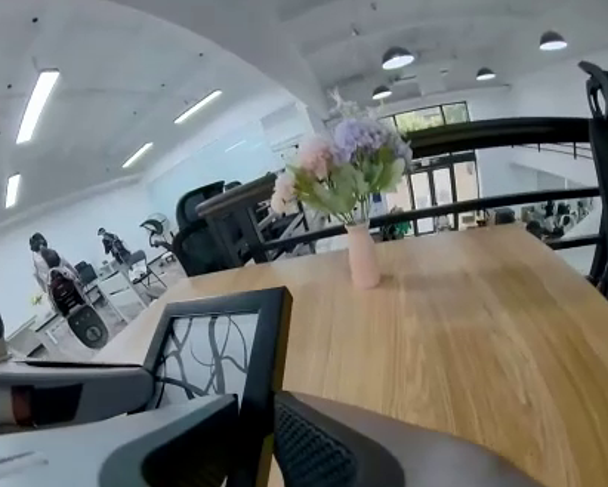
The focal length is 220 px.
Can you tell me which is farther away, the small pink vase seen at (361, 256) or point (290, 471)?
the small pink vase seen at (361, 256)
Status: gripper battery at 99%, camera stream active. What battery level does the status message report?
99%
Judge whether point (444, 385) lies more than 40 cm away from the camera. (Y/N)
N
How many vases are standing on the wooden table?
There is one vase on the table.
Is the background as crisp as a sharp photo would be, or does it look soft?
The background looks rather soft, with little fine detail.
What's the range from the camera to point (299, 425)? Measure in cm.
7.1 cm
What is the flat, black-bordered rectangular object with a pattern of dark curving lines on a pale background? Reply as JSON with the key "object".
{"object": "picture frame"}
